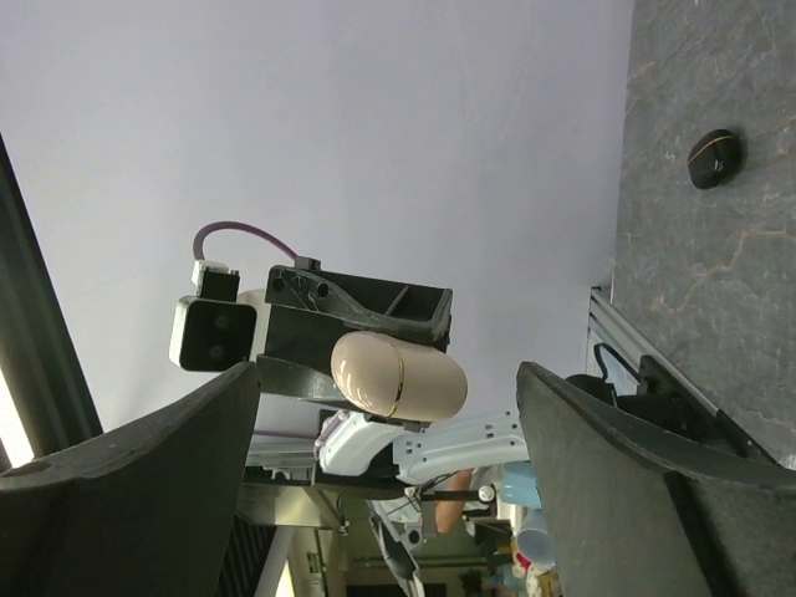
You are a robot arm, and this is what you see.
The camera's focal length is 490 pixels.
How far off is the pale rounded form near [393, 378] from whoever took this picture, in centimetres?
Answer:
16
